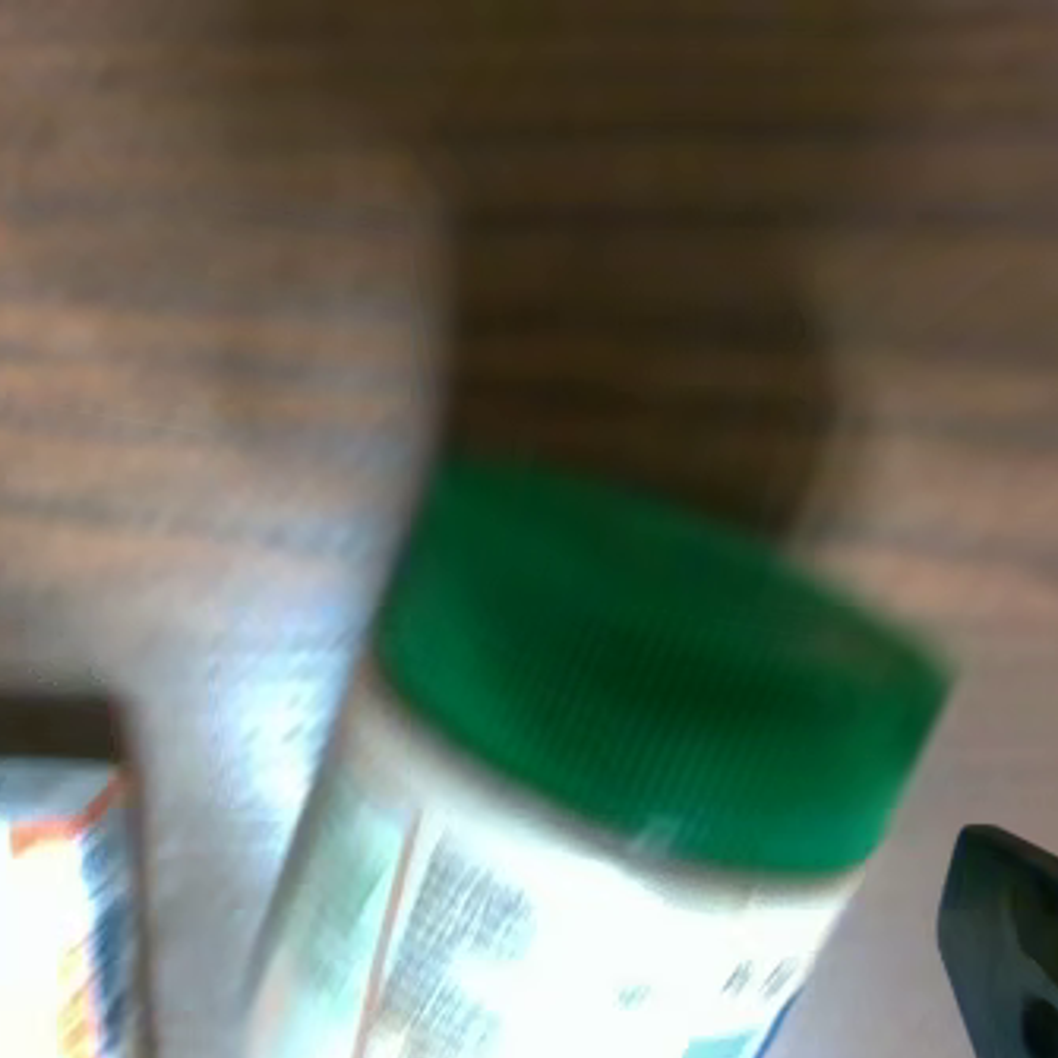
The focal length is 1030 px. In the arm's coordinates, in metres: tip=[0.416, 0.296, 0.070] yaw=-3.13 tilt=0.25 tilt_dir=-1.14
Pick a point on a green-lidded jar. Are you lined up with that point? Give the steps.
Green-lidded jar: pixel (639, 715)
Going straight down, the gripper lands at: (416, 858)
Offset right in the picture ≈ 0.023 m
Offset up in the picture ≈ 0.016 m
Picture right, in the arm's axes = (cos(yaw), sin(yaw)) = (cos(-3.13), sin(-3.13)) = (-1.000, -0.012)
Picture up, in the arm's axes = (-sin(yaw), cos(yaw)) = (0.012, -1.000)
Move = offset right × picture right + offset up × picture up = 0.023 × (-1.000, -0.012) + 0.016 × (0.012, -1.000) = (-0.023, -0.016) m
Target = tip + move = (0.416, 0.296) + (-0.023, -0.016) = (0.393, 0.280) m
Distance to move = √((-0.023)² + (-0.016)²) = 0.028 m
Lined up (within 0.02 m)? 0.028 ≥ 0.02, so no
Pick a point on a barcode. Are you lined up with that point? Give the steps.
Barcode: pixel (715, 1056)
Going straight down, the gripper lands at: (416, 858)
Offset right in the picture ≈ 0.034 m
Offset up in the picture ≈ -0.024 m
Picture right, in the arm's axes = (cos(yaw), sin(yaw)) = (cos(-3.13), sin(-3.13)) = (-1.000, -0.012)
Picture up, in the arm's axes = (-sin(yaw), cos(yaw)) = (0.012, -1.000)
Move = offset right × picture right + offset up × picture up = 0.034 × (-1.000, -0.012) + (-0.024) × (0.012, -1.000) = (-0.034, 0.024) m
Target = tip + move = (0.416, 0.296) + (-0.034, 0.024) = (0.382, 0.320) m
Distance to move = √((-0.034)² + 0.024²) = 0.042 m
Lined up (within 0.02 m)? 0.042 ≥ 0.02, so no
